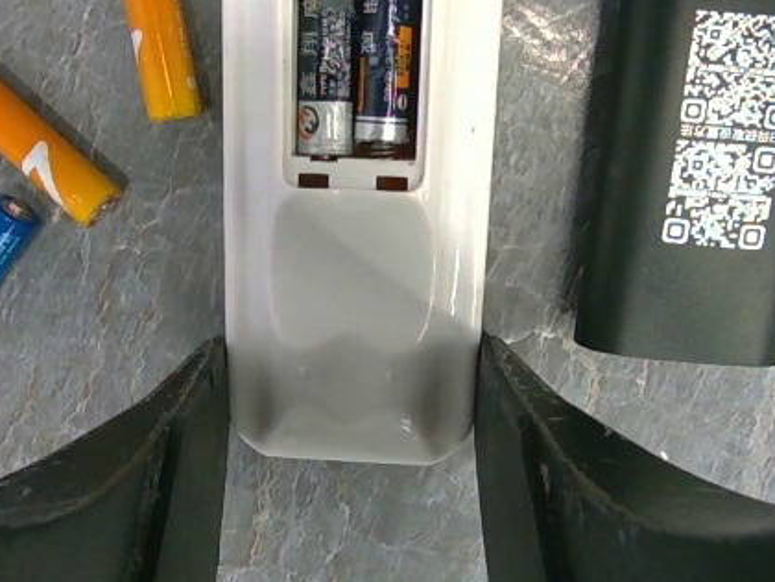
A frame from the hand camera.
If air were blown at the black remote located at [735, 98] from the outside inward toward the photo's middle, which way would the black remote located at [735, 98] be pushed, right or left?
Left.
To line the black remote located at [735, 98] up horizontally with the white remote control located at [353, 266] in the image, which way should it not slide, right or left?
Right.
